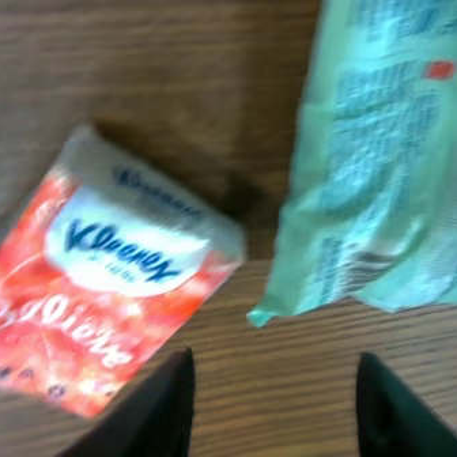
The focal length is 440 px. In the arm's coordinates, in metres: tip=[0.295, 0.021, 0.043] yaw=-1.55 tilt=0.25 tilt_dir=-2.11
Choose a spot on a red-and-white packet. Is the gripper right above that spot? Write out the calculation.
Red-and-white packet: at (120, 252)
Where the gripper would land: (238, 231)
Error right in the picture ≈ -0.032 m
Error up in the picture ≈ 0.016 m, after correcting for the viewing angle (in raw pixels, the point is below the landing spot)
Picture right, in the arm's axes = (cos(yaw), sin(yaw)) = (cos(-1.55), sin(-1.55)) = (0.021, -1.000)
Picture up, in the arm's axes = (-sin(yaw), cos(yaw)) = (1.000, 0.021)
Move = error right · picture right + error up · picture up = -0.032 · (0.021, -1.000) + 0.016 · (1.000, 0.021) = (0.015, 0.032) m
Goal = tip + move = (0.295, 0.021) + (0.015, 0.032) = (0.310, 0.053) m
Length of the move = √(0.015² + 0.032²) = 0.035 m
Lined up (within 0.02 m)? 0.035 ≥ 0.02, so no
